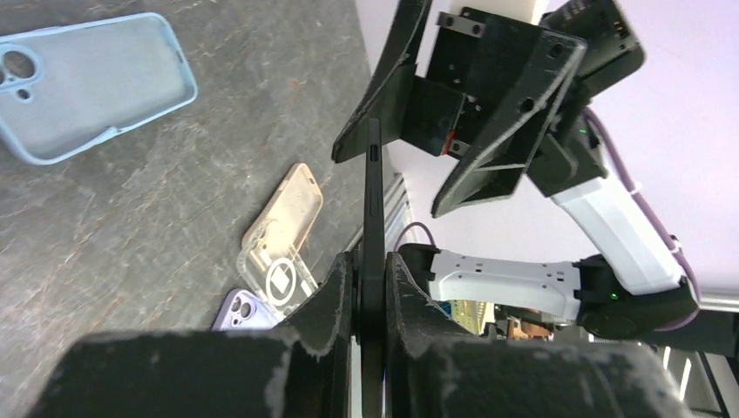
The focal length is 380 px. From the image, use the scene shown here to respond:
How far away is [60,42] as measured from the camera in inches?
10.21

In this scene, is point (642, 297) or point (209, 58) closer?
point (209, 58)

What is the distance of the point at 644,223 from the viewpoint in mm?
379

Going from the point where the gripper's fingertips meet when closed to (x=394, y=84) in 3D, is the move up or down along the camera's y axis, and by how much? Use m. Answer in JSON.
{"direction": "up", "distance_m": 0.103}

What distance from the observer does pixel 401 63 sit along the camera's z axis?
25.0cm

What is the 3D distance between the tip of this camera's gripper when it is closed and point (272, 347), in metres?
0.12

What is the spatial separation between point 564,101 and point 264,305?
36.7 centimetres

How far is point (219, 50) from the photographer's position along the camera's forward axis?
1.265ft

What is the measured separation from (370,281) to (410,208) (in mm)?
808

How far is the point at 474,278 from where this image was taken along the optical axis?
520 mm

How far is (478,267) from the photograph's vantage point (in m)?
0.53

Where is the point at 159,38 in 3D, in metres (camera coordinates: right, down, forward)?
(-0.188, -0.150, 0.326)

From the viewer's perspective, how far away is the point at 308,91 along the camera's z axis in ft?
1.74

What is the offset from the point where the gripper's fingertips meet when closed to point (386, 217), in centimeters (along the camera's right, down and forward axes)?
(2.4, -0.4, 63.2)

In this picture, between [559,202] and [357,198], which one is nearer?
[559,202]

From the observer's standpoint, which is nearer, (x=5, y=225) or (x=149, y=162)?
(x=5, y=225)

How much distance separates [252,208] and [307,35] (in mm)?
269

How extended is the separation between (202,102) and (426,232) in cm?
64.7

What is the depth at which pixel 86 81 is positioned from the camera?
10.76 inches

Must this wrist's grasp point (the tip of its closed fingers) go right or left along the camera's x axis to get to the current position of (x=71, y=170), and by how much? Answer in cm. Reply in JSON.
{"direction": "left", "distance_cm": 21.4}

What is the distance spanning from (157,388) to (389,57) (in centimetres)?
25.0

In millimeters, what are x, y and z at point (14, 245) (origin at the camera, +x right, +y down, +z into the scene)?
(-229, 22, 236)

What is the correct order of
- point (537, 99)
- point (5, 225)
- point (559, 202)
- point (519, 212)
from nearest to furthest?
point (537, 99) → point (5, 225) → point (559, 202) → point (519, 212)

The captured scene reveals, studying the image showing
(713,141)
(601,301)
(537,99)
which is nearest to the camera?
(537,99)

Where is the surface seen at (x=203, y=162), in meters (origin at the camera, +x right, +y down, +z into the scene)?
(-0.169, -0.047, 0.368)

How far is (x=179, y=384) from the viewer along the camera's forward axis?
0.100 feet
